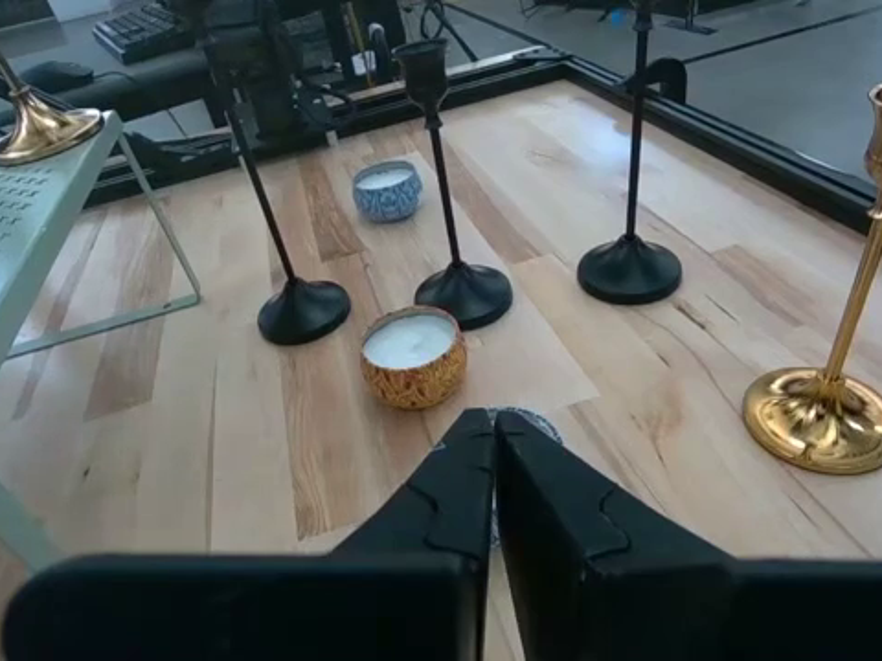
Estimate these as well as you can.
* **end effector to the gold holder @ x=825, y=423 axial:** 5.7 inches
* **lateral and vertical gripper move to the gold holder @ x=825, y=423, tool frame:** 6.6 inches right / 3.1 inches down
